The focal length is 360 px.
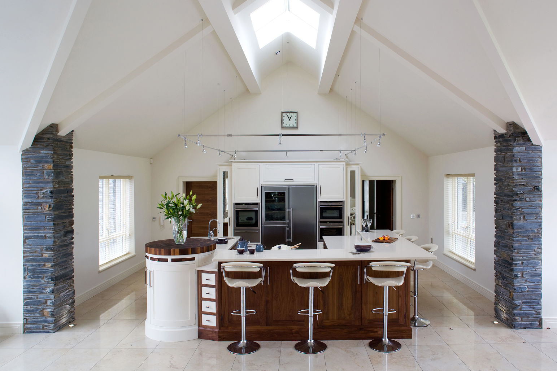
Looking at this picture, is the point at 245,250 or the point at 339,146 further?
the point at 339,146

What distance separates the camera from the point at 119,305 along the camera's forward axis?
542 cm

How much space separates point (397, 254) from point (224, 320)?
2.19 metres

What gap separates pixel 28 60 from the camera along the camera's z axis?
338cm

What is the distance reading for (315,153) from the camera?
794 cm

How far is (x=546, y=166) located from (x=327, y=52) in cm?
328

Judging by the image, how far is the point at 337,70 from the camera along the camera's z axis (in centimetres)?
654

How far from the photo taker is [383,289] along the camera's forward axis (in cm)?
424

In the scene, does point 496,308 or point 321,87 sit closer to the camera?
point 496,308

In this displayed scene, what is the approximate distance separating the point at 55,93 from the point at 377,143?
6.19 metres

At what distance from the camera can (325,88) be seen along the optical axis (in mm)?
7503

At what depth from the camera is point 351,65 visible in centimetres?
595

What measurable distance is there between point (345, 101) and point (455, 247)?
12.5 ft

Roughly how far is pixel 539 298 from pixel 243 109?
245 inches

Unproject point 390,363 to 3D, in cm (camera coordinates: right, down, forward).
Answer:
(114, 182, 363)

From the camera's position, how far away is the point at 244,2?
4.26 meters

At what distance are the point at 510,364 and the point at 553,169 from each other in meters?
2.46

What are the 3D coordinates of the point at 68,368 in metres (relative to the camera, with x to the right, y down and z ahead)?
(-2.10, 1.83, 3.61)

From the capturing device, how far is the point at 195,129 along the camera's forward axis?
806 centimetres

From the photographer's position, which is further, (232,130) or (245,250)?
(232,130)

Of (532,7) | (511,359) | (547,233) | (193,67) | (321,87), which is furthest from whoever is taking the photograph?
(321,87)

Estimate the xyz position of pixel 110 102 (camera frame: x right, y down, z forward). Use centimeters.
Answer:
(-215, -106, 458)

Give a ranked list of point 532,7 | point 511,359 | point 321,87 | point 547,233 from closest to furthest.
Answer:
1. point 532,7
2. point 511,359
3. point 547,233
4. point 321,87
